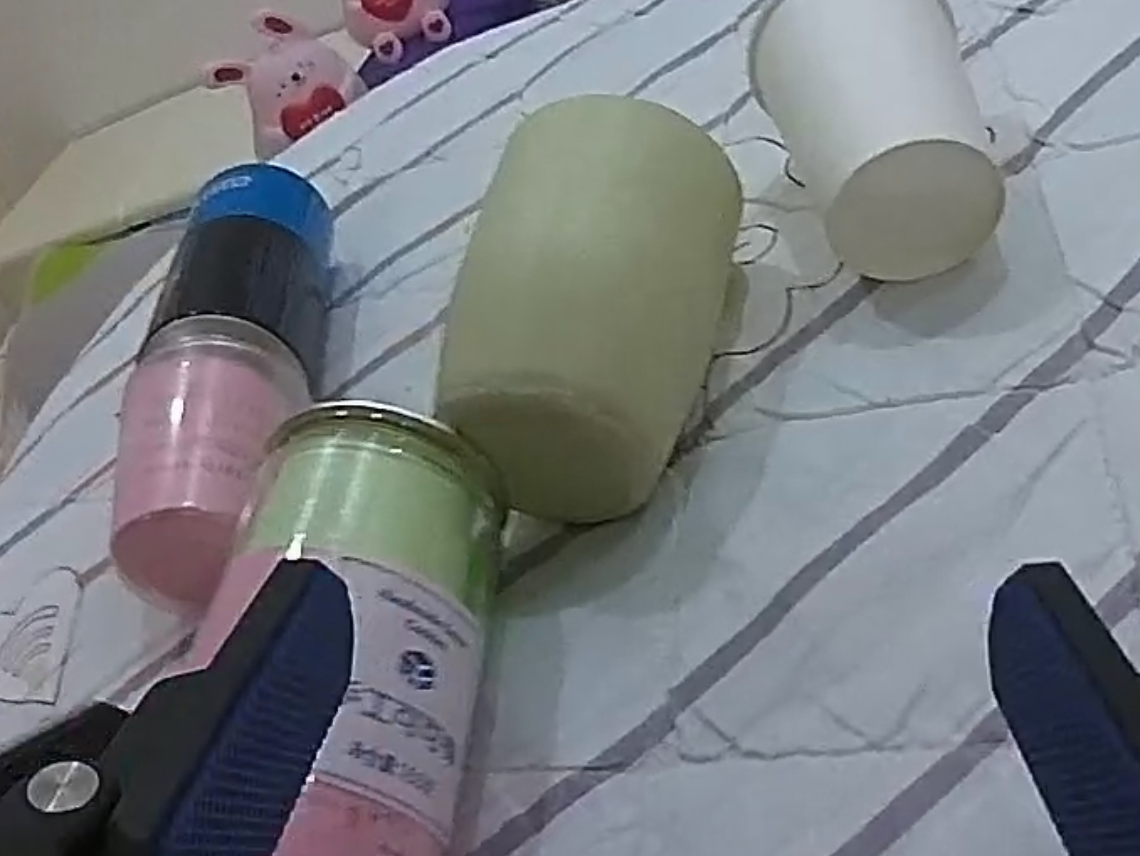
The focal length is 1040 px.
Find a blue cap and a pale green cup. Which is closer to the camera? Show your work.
Blue cap: pixel (268, 207), depth ≈ 38.7 cm
Pale green cup: pixel (594, 317), depth ≈ 25.5 cm
Depths: 25.5 < 38.7
Closer: pale green cup
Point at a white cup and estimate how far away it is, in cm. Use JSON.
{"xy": [875, 121], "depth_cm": 27.6}
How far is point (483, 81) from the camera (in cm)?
52.6
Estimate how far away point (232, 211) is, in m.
0.378
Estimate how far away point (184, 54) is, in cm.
161.0
